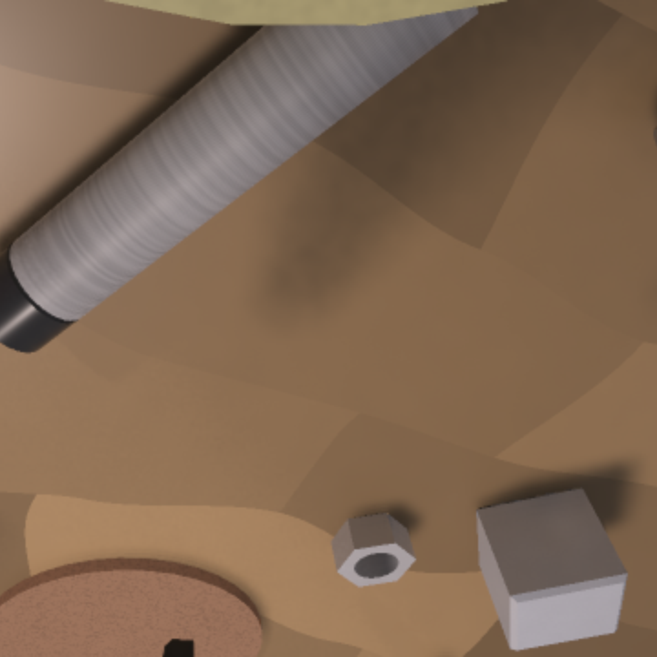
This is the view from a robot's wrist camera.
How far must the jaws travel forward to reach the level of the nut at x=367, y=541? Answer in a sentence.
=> The nut at x=367, y=541 lies ahead of the gripper tips, along the gripper axis, by 6.8 cm.
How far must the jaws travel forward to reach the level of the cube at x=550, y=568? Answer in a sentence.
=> The cube at x=550, y=568 lies ahead of the gripper tips, along the gripper axis, by 5.6 cm.
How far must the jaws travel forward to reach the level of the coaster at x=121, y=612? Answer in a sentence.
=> The coaster at x=121, y=612 lies ahead of the gripper tips, along the gripper axis, by 7.5 cm.
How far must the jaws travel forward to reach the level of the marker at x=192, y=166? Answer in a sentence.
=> The marker at x=192, y=166 lies ahead of the gripper tips, along the gripper axis, by 2.9 cm.
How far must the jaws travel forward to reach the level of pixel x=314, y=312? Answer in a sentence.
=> Pixel x=314, y=312 lies ahead of the gripper tips, along the gripper axis, by 5.8 cm.
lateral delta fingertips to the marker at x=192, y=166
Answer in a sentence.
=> Compared with the fingertips, the marker at x=192, y=166 sits off to the side by 3.9 cm left.
